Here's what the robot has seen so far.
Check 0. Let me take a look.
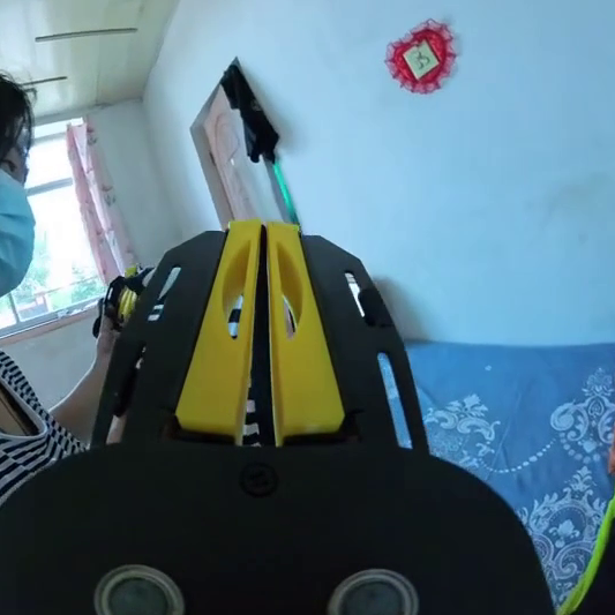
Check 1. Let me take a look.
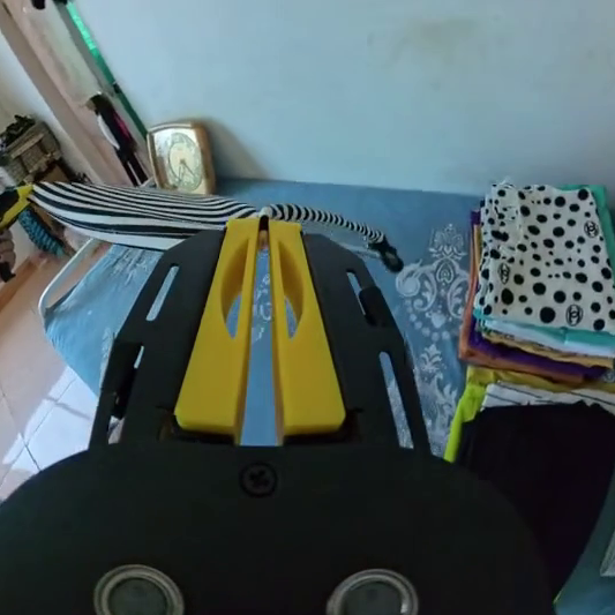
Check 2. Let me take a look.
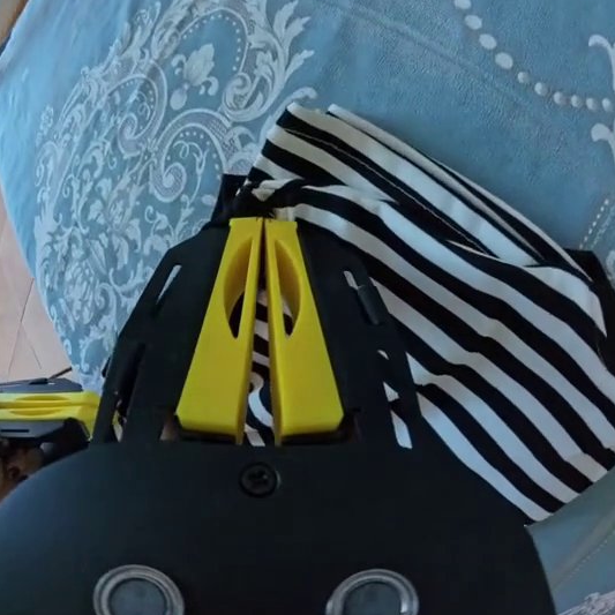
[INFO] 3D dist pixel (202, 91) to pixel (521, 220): 0.28 m
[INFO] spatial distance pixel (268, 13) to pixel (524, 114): 0.22 m
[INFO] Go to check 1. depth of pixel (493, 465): 0.61 m
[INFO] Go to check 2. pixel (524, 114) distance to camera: 0.16 m
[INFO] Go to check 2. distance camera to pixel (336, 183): 0.20 m
